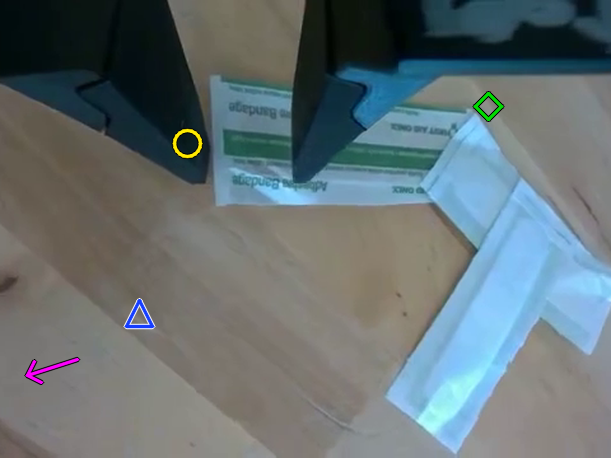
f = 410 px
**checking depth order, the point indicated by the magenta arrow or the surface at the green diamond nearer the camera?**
the point indicated by the magenta arrow

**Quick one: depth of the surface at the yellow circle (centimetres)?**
9.0 centimetres

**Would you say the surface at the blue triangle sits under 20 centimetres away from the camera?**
yes

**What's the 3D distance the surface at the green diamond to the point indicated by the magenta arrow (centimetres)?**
15.9 centimetres

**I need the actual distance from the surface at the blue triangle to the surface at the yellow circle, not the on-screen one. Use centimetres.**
4.4 centimetres

